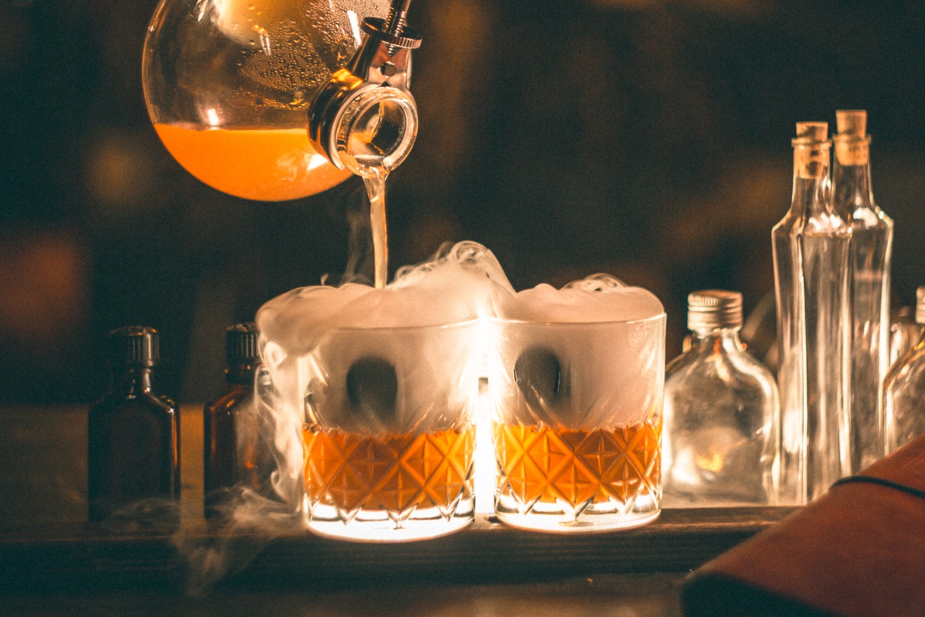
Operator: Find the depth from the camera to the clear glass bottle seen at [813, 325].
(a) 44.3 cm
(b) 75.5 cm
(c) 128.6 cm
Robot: b
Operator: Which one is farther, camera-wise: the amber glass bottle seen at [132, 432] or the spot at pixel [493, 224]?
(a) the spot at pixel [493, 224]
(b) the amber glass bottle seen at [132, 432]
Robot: a
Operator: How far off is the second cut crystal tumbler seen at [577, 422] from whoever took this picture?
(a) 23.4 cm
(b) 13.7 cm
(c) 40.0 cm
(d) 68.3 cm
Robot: d
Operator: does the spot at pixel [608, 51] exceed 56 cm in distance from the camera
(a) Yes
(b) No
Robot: a
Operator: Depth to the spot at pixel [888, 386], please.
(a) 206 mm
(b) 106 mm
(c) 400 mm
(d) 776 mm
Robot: d
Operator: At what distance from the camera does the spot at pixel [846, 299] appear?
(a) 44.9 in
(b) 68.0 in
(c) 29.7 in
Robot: c
